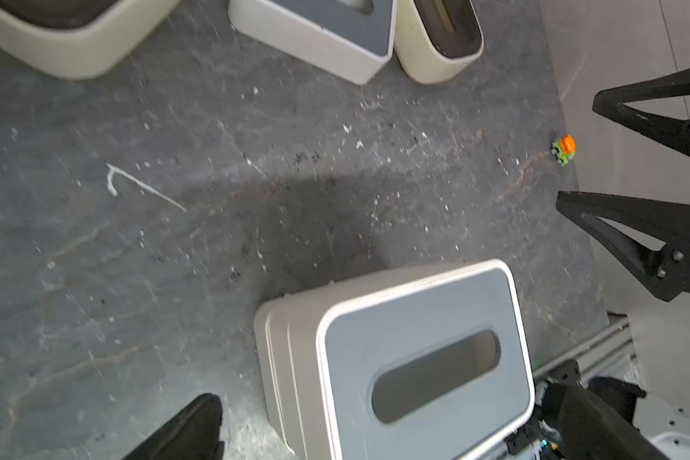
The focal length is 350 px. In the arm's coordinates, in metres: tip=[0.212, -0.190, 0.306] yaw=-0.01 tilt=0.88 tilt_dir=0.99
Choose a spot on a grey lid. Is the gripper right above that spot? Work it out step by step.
Grey lid: at (379, 338)
Where the gripper would land: (225, 340)
Gap right in the picture ≈ 0.066 m
Gap up in the picture ≈ 0.010 m
Picture right, in the arm's axes = (cos(yaw), sin(yaw)) = (cos(-0.01), sin(-0.01)) = (1.000, -0.010)
Picture up, in the arm's axes = (-sin(yaw), cos(yaw)) = (0.010, 1.000)
Move = gap right * picture right + gap up * picture up = 0.066 * (1.000, -0.010) + 0.010 * (0.010, 1.000) = (0.066, 0.009) m
Goal = tip + move = (0.212, -0.190) + (0.066, 0.009) = (0.278, -0.181) m
Length of the move = sqrt(0.066^2 + 0.009^2) = 0.067 m
Lined up (within 0.02 m)? 0.067 >= 0.02, so no
